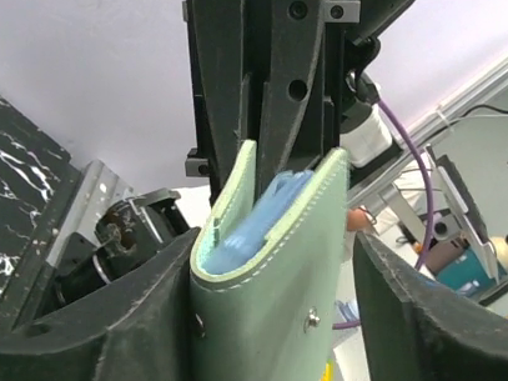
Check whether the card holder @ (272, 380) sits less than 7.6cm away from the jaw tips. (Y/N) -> Y.
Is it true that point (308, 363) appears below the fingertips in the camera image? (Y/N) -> Y.
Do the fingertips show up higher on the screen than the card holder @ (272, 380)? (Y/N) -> Y.
